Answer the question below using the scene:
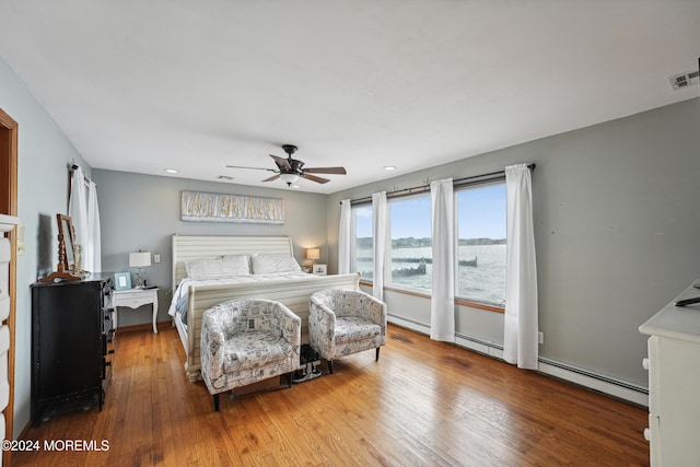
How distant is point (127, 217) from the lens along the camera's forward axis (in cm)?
452

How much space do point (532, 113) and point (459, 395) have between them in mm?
2500

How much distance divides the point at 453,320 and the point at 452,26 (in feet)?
11.0

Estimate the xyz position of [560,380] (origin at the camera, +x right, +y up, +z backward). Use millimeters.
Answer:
(2045, -1424, -2855)

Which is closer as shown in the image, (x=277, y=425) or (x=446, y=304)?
(x=277, y=425)

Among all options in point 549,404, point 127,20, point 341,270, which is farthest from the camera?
point 341,270

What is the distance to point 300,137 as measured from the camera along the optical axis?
298 cm

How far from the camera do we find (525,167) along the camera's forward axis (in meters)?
3.07

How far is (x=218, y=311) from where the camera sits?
8.94ft

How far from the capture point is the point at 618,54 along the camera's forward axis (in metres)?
1.65

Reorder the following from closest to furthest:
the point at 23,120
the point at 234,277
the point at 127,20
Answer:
the point at 127,20 < the point at 23,120 < the point at 234,277

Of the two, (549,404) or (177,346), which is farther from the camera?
(177,346)

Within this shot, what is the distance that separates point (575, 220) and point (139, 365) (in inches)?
187

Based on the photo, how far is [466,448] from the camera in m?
1.95

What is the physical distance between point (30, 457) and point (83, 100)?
8.00 feet

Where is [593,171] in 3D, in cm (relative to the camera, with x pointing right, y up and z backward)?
(222, 57, -269)

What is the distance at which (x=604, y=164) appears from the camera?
2.62 metres

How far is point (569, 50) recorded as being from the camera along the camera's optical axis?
162cm

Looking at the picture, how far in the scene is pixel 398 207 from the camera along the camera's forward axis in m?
4.92

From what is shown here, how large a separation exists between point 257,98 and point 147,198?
3593 mm

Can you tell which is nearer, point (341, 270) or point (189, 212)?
point (189, 212)

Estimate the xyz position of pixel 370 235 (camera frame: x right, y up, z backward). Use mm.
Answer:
(381, -41, -5531)

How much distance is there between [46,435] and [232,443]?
4.32 feet
